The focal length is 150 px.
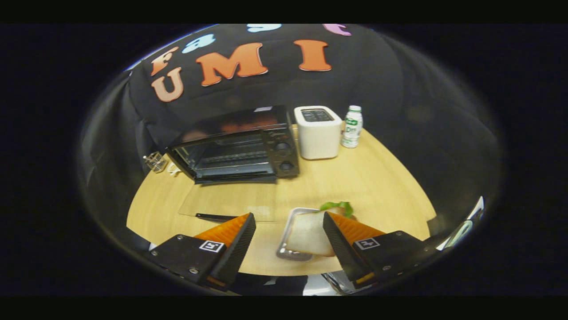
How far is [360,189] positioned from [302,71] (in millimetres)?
633

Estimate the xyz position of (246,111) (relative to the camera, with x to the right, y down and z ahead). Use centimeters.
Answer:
(-12.9, -19.6, 41.9)

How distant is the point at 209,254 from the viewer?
0.062m

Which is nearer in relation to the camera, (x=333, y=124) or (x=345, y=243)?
(x=345, y=243)

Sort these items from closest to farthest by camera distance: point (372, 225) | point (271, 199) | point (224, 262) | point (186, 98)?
point (224, 262) → point (372, 225) → point (271, 199) → point (186, 98)

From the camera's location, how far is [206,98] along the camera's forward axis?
24.95 inches

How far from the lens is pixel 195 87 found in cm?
56.4

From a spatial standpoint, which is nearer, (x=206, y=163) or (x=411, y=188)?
(x=411, y=188)

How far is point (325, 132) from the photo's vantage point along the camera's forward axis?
36.4cm

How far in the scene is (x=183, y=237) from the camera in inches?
2.83

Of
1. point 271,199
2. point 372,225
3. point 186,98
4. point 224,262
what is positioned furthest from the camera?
point 186,98

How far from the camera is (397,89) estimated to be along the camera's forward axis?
1.733 ft

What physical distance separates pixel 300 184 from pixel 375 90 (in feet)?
2.351

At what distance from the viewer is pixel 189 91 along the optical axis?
57.4cm

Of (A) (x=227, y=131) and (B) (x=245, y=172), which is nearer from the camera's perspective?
(A) (x=227, y=131)

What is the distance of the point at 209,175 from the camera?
427 mm

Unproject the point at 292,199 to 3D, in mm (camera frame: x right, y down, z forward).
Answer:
(13, 98, 357)

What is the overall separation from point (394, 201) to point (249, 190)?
1.305 feet

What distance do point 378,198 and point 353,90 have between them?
2.095 feet

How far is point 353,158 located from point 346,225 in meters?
0.367

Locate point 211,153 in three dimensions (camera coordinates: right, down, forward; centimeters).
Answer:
(-27.6, -5.1, 47.8)

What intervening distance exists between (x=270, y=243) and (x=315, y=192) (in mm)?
182

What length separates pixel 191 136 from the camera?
0.328 metres
